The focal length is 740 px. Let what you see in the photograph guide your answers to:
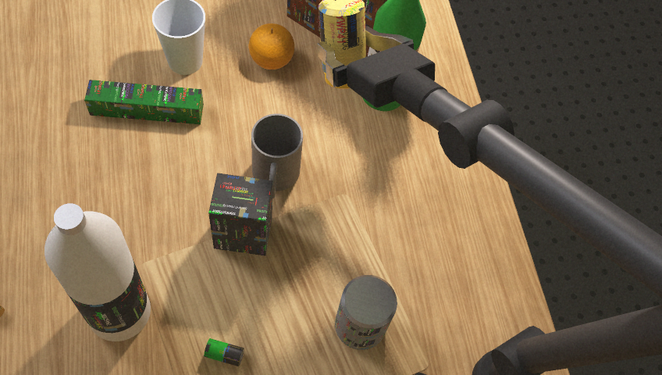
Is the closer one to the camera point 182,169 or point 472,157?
point 472,157

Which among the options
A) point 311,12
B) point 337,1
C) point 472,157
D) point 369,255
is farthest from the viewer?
point 311,12

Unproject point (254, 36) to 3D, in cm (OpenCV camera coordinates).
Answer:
(-12.5, -24.9, 122.5)

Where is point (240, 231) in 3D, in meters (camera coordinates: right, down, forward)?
(-0.128, 0.062, 1.042)

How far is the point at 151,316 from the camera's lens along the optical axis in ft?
3.458

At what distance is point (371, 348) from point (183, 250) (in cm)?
31.2

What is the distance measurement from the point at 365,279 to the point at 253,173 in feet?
0.928

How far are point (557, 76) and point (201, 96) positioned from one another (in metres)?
1.329

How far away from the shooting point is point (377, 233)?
1142 millimetres

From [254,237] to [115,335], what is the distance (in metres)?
0.230

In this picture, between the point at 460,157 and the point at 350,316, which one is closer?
the point at 460,157

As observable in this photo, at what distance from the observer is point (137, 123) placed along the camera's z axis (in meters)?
1.199

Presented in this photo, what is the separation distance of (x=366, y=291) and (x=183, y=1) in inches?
22.01

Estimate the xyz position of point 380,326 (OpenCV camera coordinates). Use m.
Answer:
(0.064, 0.181, 0.963)

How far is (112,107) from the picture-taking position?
117.5 cm

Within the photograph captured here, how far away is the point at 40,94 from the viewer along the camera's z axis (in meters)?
1.211

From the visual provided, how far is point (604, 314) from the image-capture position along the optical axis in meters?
1.839

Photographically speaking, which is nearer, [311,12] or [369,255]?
[369,255]

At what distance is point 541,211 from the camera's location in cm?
196.1

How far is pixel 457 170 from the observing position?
3.959 ft

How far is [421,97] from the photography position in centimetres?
84.8

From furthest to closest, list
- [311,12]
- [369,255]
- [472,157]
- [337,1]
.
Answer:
[311,12] → [369,255] → [337,1] → [472,157]

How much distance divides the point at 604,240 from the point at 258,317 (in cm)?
55.4
